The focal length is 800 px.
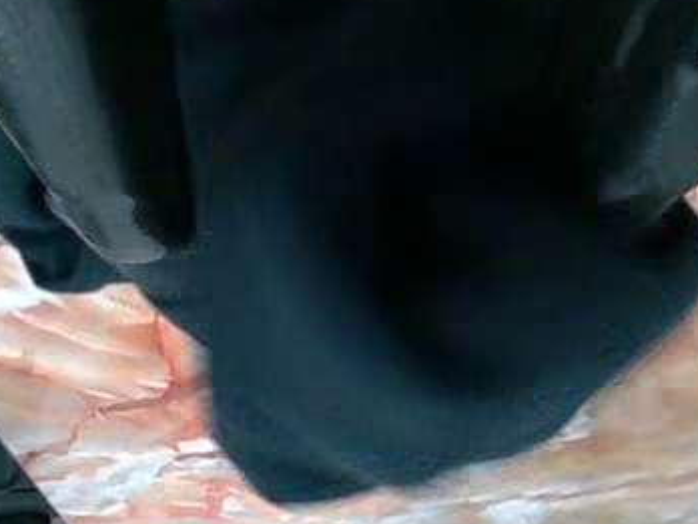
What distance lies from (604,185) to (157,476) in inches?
17.91

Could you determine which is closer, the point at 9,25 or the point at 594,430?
the point at 9,25

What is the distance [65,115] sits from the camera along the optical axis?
2.56 inches

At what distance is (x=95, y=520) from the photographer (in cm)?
56.4

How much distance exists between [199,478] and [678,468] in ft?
1.04

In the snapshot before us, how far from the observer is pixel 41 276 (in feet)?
0.91

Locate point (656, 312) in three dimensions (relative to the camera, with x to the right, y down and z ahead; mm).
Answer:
(33, 5, 86)

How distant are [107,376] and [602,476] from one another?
1.141 feet

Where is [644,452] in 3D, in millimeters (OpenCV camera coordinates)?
(187, 121, 501)

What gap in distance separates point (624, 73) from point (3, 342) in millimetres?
304

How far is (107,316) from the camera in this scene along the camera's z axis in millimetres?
308

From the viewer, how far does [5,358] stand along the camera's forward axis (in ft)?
1.10

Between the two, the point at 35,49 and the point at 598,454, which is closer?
the point at 35,49

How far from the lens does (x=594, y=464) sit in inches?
20.27

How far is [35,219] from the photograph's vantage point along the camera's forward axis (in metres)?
0.25

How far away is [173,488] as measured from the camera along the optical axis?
509 millimetres

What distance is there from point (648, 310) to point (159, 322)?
253mm

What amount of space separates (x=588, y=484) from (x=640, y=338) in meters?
0.50

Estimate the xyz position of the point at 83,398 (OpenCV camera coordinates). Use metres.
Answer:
(-0.127, 0.066, 0.380)

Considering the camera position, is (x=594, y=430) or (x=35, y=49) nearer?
(x=35, y=49)

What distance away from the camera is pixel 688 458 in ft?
1.69
